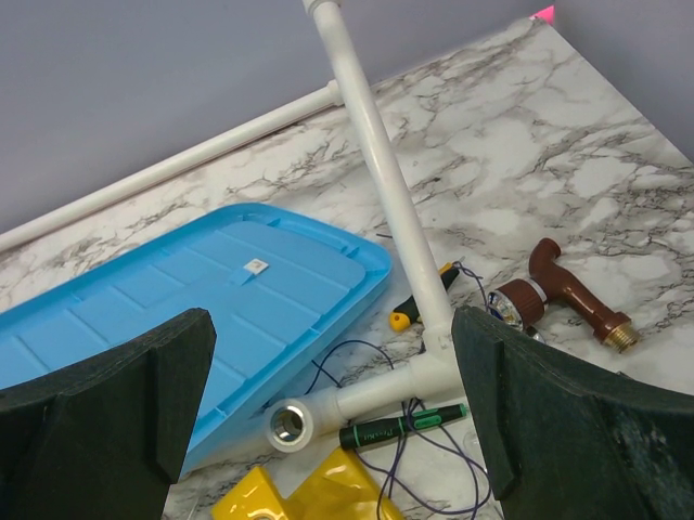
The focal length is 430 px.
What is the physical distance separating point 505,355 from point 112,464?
9.0 centimetres

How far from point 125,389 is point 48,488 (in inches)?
0.96

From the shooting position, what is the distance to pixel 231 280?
395mm

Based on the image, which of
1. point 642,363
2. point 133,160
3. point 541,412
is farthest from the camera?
point 133,160

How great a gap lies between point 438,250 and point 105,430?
14.01 inches

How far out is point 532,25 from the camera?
542mm

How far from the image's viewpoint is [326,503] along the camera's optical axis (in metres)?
0.306

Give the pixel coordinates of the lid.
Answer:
(163, 314)

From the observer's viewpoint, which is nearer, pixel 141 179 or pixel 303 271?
pixel 303 271

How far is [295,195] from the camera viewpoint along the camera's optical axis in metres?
0.517

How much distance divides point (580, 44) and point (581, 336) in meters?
0.399

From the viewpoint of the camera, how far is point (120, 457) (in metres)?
0.089

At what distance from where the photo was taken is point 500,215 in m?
0.409

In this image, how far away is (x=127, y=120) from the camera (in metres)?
0.561

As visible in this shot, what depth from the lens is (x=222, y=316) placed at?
356 millimetres

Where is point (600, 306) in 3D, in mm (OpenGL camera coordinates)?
(185, -32, -312)

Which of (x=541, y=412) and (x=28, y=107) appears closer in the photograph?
(x=541, y=412)

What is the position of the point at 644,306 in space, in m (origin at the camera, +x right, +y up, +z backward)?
(0.227, -0.034, -0.324)
